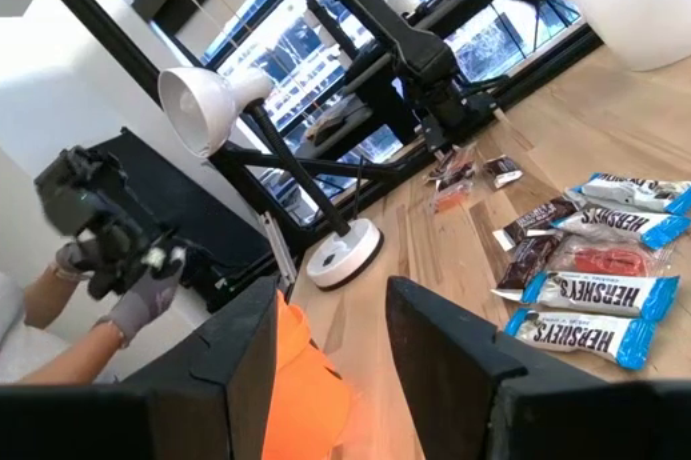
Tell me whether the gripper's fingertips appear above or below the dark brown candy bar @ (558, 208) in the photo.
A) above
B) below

B)

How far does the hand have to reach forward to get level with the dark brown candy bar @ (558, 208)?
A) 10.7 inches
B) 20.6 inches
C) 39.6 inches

A)

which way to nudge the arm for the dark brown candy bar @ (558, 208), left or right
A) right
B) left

A)

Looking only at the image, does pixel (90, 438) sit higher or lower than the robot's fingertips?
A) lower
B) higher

A)

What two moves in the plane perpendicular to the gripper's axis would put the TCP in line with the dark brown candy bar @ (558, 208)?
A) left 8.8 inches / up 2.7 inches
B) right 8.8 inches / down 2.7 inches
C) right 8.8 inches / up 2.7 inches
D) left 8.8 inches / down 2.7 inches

B)

